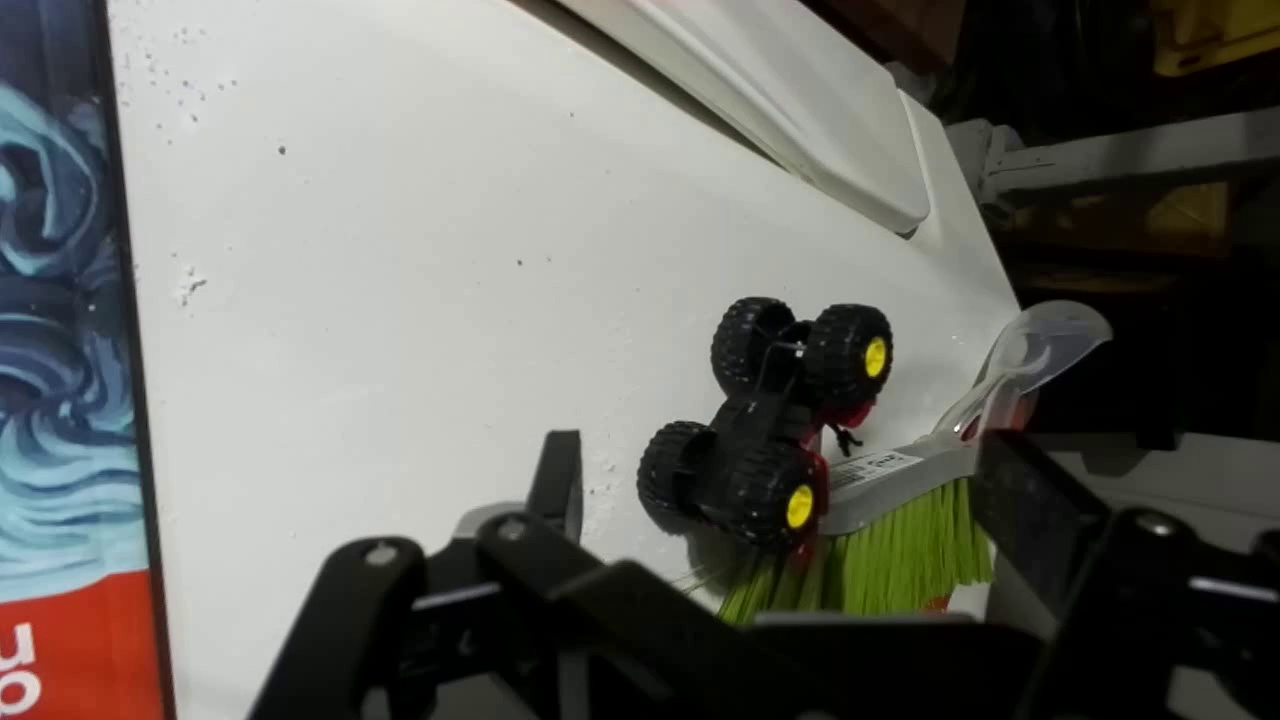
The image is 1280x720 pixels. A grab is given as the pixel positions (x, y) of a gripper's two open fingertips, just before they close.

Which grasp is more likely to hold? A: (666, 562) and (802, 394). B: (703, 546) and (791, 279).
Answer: B

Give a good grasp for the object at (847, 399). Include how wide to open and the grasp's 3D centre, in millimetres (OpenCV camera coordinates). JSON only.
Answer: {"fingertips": [[713, 549], [813, 294]], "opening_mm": 90, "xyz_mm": [39, 17, 236]}

